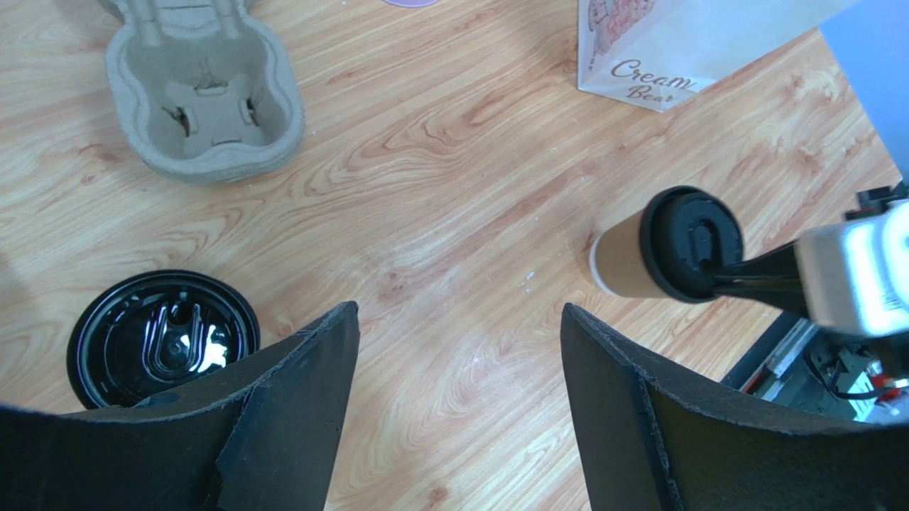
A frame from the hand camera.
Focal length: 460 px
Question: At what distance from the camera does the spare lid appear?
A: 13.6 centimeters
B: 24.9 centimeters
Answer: B: 24.9 centimeters

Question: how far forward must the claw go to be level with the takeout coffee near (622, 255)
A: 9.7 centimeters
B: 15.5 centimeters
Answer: B: 15.5 centimeters

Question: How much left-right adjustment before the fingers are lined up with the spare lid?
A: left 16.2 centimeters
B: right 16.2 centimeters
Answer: A: left 16.2 centimeters

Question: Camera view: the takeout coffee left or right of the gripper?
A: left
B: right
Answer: B: right

